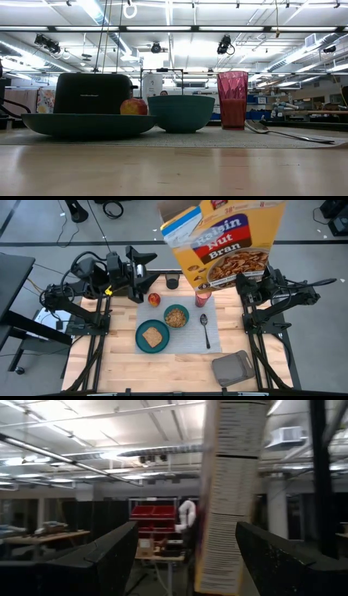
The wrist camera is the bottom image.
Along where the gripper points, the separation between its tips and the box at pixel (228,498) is 0.080 metres.
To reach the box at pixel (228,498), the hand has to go right.
